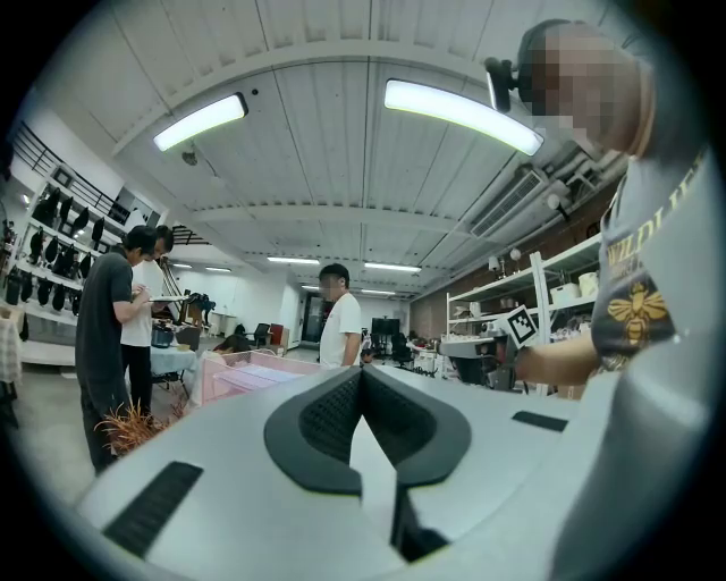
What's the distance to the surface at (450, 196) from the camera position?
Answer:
1.874 m
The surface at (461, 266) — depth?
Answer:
3.808 m
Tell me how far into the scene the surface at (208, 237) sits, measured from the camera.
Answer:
2.828 m
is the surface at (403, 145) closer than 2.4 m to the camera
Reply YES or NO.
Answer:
YES
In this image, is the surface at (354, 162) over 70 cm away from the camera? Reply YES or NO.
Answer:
YES
